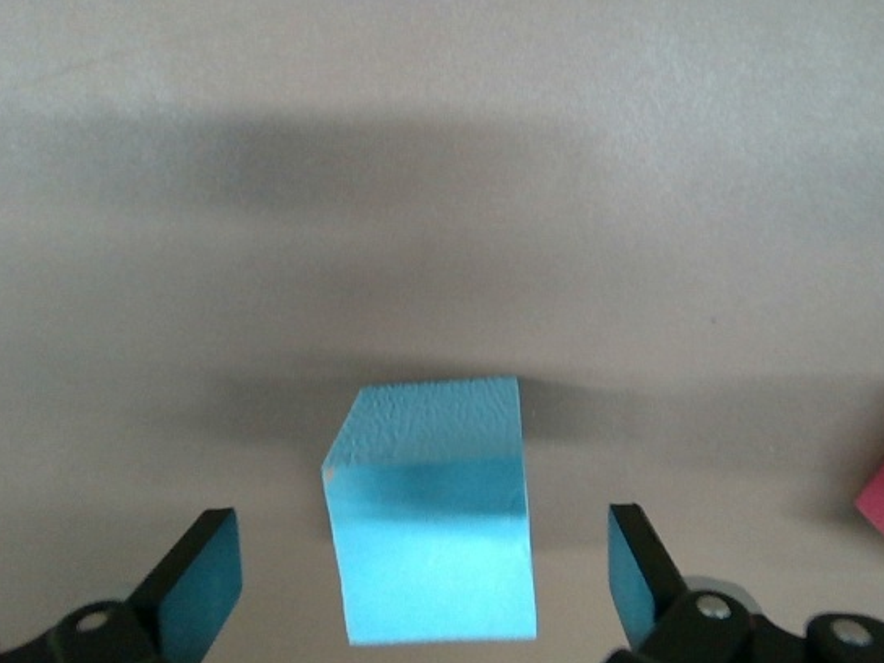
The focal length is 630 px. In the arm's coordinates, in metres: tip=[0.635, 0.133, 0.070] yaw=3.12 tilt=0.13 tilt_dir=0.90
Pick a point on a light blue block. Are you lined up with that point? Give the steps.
Light blue block: pixel (431, 527)
Spot straight below the gripper: (430, 494)
Error right in the picture ≈ 0.000 m
Error up in the picture ≈ -0.010 m
Picture right, in the arm's axes = (cos(yaw), sin(yaw)) = (cos(3.12), sin(3.12)) = (-1.000, 0.022)
Picture up, in the arm's axes = (-sin(yaw), cos(yaw)) = (-0.022, -1.000)
Move = error right × picture right + error up × picture up = 0.000 × (-1.000, 0.022) + (-0.010) × (-0.022, -1.000) = (0.000, 0.010) m
Goal = tip + move = (0.635, 0.133) + (0.000, 0.010) = (0.635, 0.143) m
Distance to move = √(0.000² + 0.010²) = 0.010 m
Lined up (within 0.02 m)? 0.010 < 0.02, so yes
